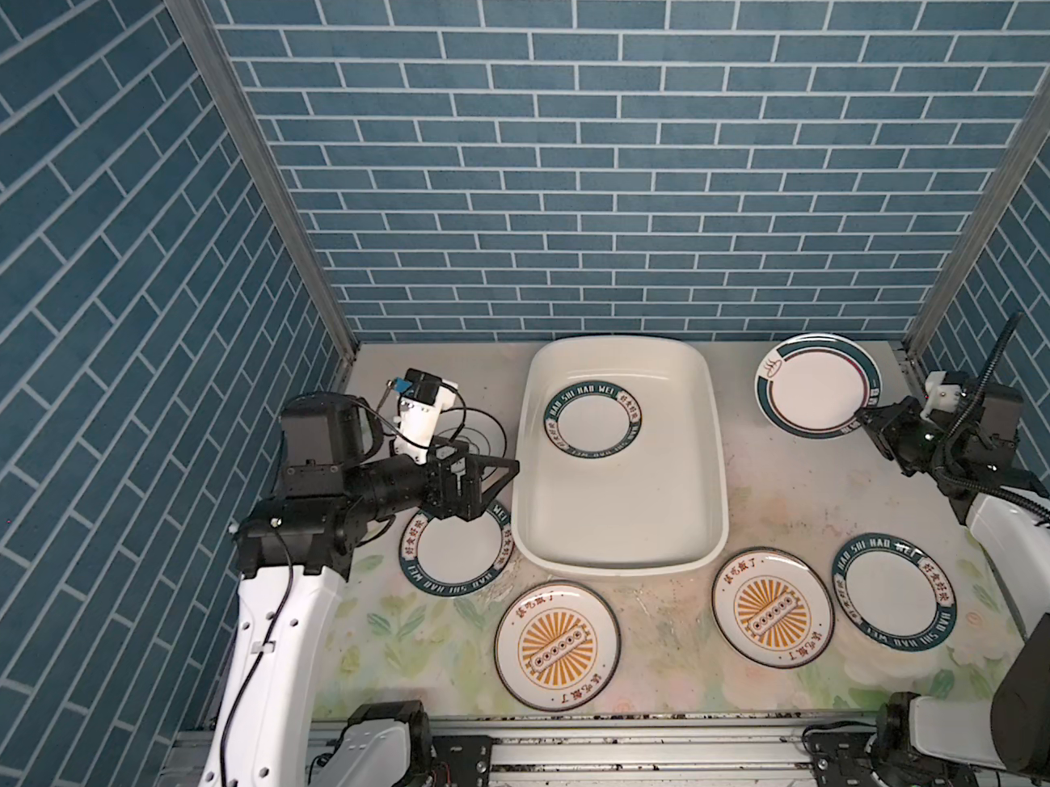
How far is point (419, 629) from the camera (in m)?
0.869
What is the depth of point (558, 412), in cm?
110.7
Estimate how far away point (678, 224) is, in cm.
105.6
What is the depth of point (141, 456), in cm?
71.5
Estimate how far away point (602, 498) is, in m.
1.003
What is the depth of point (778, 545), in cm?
96.4
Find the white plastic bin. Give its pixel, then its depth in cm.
(658, 507), 99.4 cm
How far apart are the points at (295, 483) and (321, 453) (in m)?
0.036
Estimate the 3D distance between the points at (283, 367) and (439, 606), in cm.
50.3
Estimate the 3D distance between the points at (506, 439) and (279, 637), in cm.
64.4
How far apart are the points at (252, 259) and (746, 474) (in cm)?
89.0
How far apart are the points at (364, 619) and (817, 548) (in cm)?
70.3
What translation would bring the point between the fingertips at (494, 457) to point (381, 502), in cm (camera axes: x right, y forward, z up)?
-8.5, -12.2, -3.2
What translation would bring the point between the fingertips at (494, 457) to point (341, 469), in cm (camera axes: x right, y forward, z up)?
-10.1, -17.2, 0.7
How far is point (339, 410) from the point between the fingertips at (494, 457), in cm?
20.3
